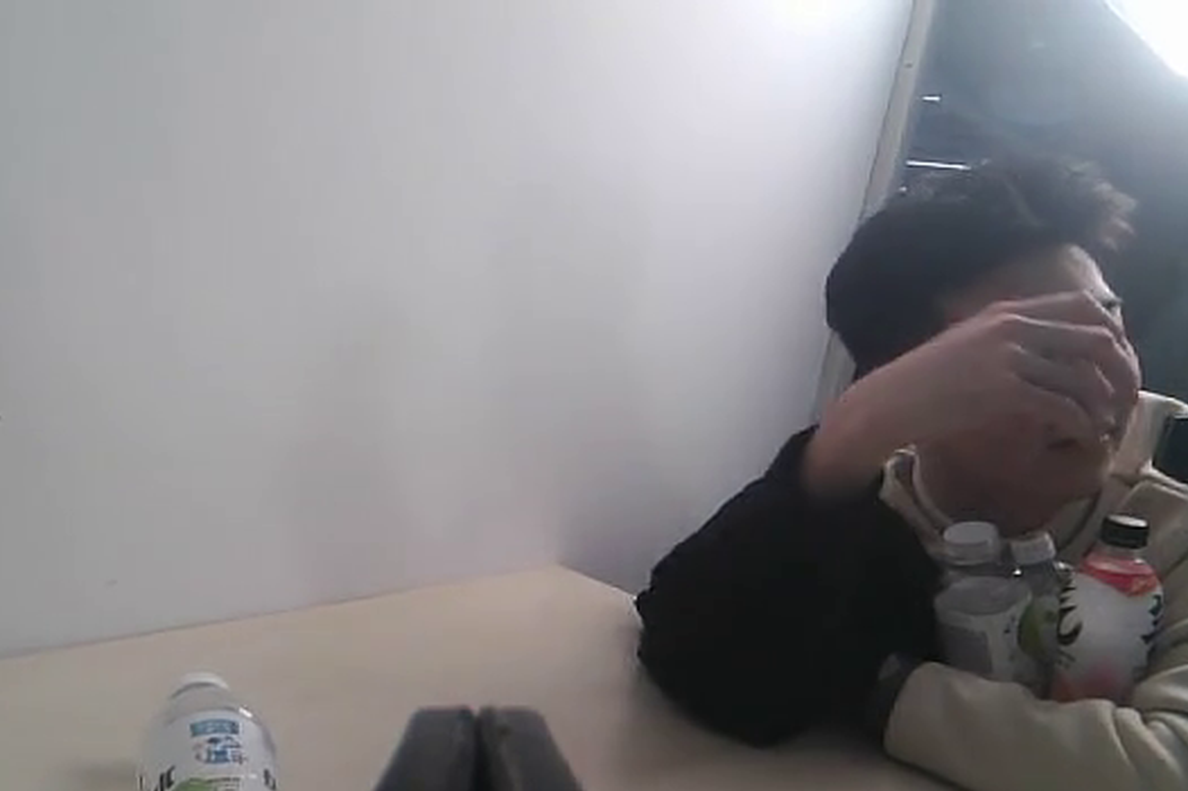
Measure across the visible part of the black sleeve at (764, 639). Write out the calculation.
Physical size ≈ 21.0 cm
Edges: (689, 710), (898, 514)
Size in pixels = √((898 - 689)² + (710 - 514)²) = 287 px
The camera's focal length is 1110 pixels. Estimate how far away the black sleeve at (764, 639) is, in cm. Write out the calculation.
Depth = focal length · physical size / size in pixels = 1110 · 21.0 / 287 = 81.2 cm
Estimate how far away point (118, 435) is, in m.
0.783
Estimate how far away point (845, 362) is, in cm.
137.8
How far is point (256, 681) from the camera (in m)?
0.793
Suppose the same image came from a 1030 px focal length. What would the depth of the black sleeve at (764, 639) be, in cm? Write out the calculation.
Depth = focal length · physical size / size in pixels = 1030 · 21.0 / 287 = 75.4 cm
